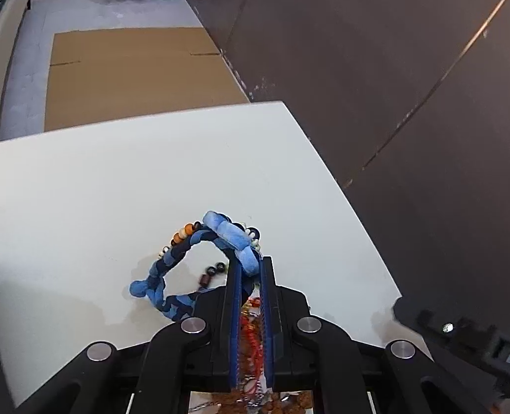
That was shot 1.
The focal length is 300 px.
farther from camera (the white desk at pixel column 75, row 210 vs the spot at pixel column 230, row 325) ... The white desk at pixel column 75, row 210
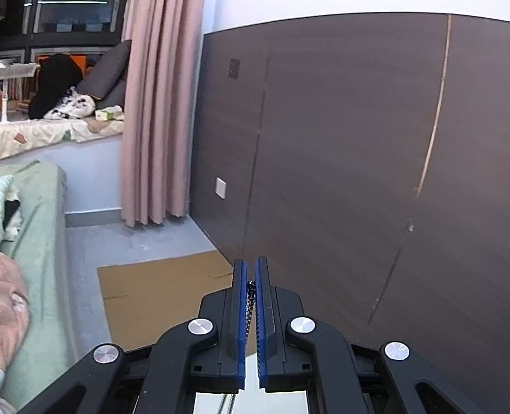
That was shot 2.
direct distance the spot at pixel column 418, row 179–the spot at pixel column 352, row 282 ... 400 mm
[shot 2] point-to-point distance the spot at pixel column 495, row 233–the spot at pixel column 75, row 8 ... 3014 mm
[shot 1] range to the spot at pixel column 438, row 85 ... 483 mm
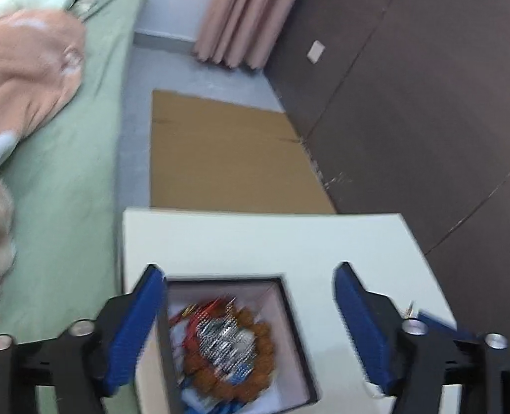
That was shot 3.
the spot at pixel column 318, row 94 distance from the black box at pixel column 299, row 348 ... 1274 mm
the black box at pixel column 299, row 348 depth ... 229 mm
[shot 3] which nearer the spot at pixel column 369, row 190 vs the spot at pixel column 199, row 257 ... The spot at pixel column 199, row 257
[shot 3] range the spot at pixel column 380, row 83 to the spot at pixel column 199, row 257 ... 981 mm
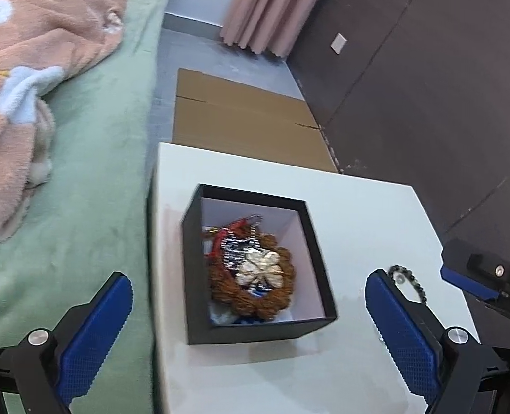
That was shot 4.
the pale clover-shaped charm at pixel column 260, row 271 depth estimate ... 249 mm
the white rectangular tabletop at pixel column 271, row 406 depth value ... 212 mm
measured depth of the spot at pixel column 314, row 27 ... 1517 mm
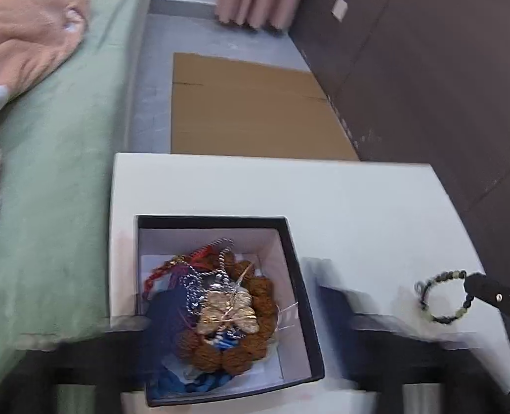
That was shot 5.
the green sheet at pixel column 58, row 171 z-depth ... 249 mm
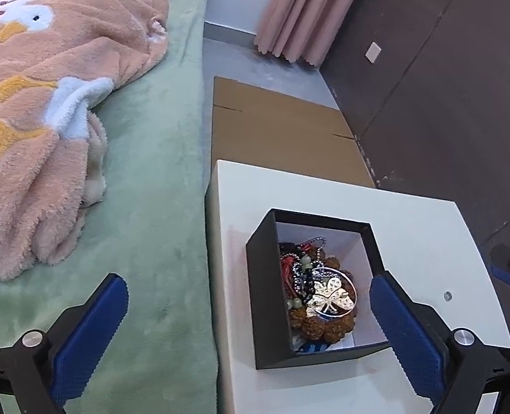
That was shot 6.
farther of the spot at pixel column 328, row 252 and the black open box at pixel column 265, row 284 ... The spot at pixel column 328, row 252
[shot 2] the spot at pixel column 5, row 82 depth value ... 1218 mm
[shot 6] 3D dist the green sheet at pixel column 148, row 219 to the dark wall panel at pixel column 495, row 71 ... 1048 mm
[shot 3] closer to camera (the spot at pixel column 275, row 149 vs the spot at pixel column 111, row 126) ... The spot at pixel column 111, row 126
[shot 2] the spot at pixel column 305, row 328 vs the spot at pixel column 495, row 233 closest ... The spot at pixel column 305, row 328
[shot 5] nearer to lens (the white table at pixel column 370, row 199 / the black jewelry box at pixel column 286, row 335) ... The black jewelry box
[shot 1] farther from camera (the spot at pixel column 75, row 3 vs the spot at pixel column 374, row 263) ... The spot at pixel column 75, row 3
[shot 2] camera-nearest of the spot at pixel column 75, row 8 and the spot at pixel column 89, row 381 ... The spot at pixel column 89, row 381
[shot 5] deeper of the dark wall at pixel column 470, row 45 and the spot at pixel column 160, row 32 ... The spot at pixel column 160, row 32
